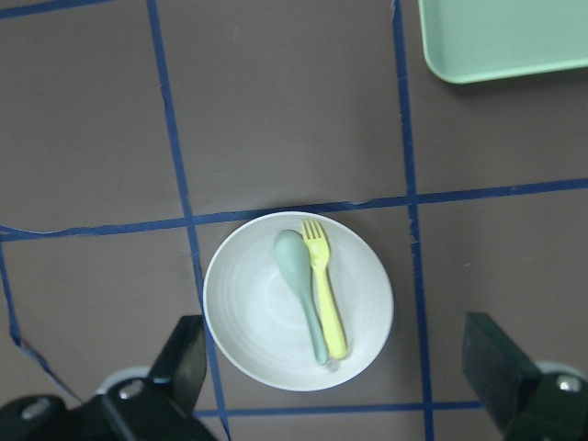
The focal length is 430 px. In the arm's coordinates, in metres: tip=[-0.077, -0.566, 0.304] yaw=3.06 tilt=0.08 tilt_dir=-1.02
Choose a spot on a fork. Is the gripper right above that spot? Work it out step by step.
Fork: pixel (313, 233)
Where the gripper would land: (332, 215)
Error right in the image ≈ -0.020 m
Error up in the image ≈ -0.019 m
Image right, in the arm's axes = (cos(yaw), sin(yaw)) = (cos(3.06), sin(3.06)) = (-0.997, 0.082)
Image up, in the arm's axes = (-sin(yaw), cos(yaw)) = (-0.082, -0.997)
Move = error right × image right + error up × image up = -0.020 × (-0.997, 0.082) + (-0.019) × (-0.082, -0.997) = (0.021, 0.017) m
Target = tip + move = (-0.077, -0.566) + (0.021, 0.017) = (-0.056, -0.549) m
Distance to move = √(0.021² + 0.017²) = 0.027 m
Lined up (within 0.02 m)? 0.027 ≥ 0.02, so no
